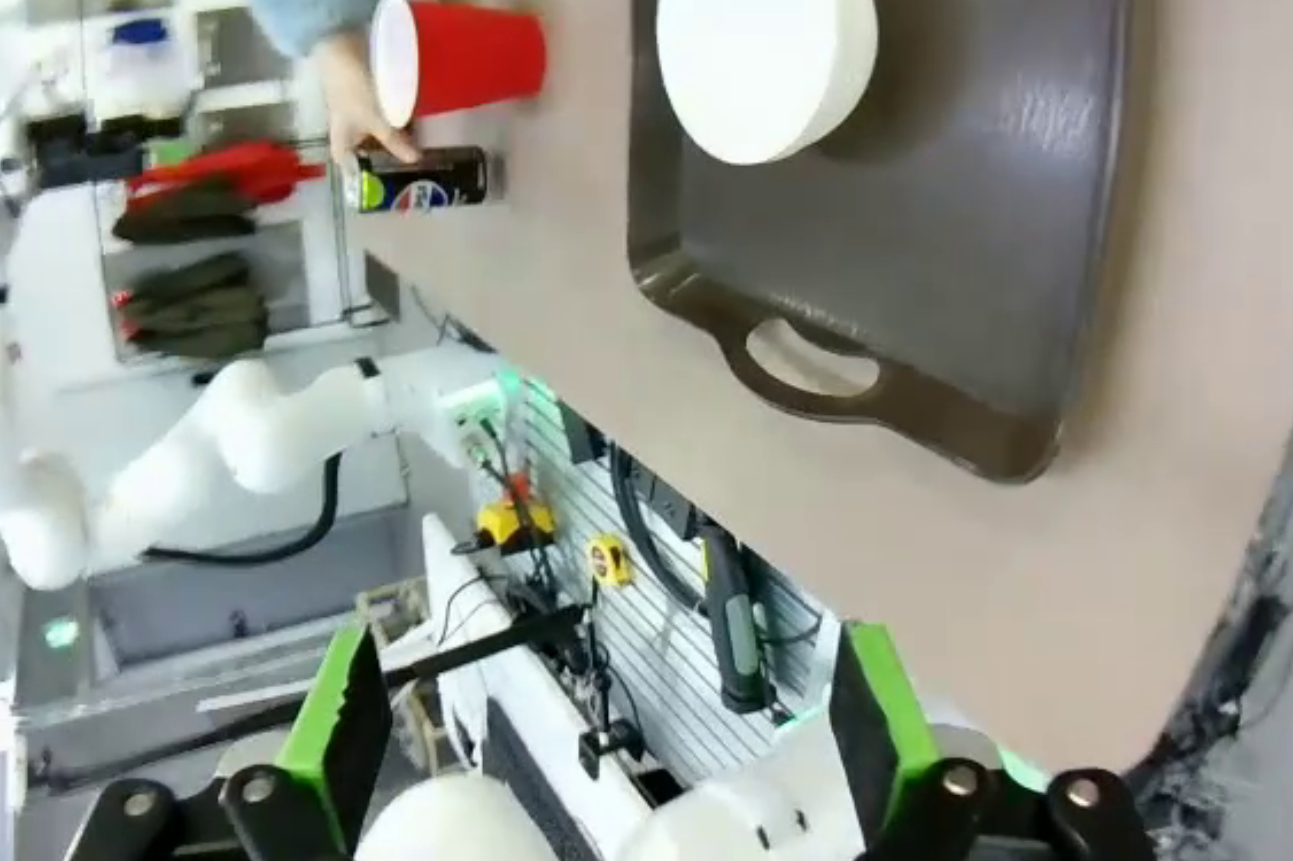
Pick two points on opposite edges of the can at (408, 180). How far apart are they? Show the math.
Actual size ≈ 12.0 cm
Edge pixels: (345, 184), (490, 175)
Size in the image = √((490 − 345)² + (184 − 175)²) = 145 px
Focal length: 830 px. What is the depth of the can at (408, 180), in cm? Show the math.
Depth = focal length × actual size / size in the image = 830 × 12.0 / 145 = 68.7 cm
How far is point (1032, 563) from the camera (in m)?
0.306
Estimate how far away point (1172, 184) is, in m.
0.222
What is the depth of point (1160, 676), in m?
0.253
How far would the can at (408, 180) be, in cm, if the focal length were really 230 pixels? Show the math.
Depth = focal length × actual size / size in the image = 230 × 12.0 / 145 = 19.0 cm
